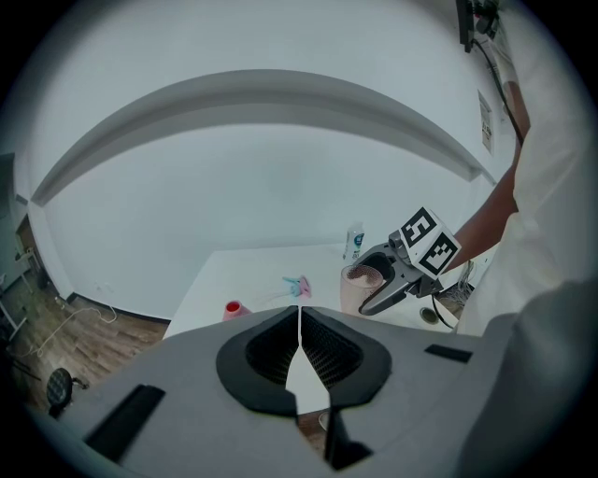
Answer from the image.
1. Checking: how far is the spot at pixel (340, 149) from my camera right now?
23.0in
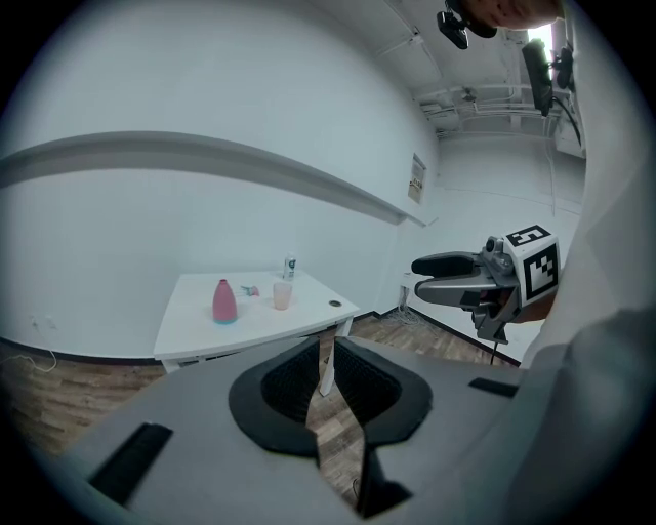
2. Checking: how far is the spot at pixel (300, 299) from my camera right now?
29.4in
